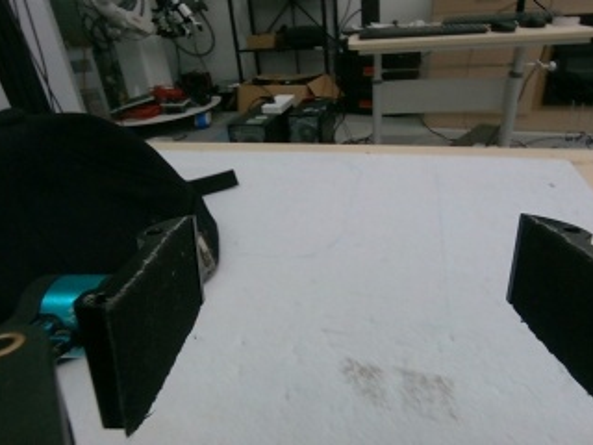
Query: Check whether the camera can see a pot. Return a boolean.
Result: false
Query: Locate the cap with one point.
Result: (23, 223)
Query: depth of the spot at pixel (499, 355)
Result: ~189 mm
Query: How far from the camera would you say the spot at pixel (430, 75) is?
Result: ~2427 mm
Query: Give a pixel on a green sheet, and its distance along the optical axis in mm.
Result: I can't spot any green sheet.
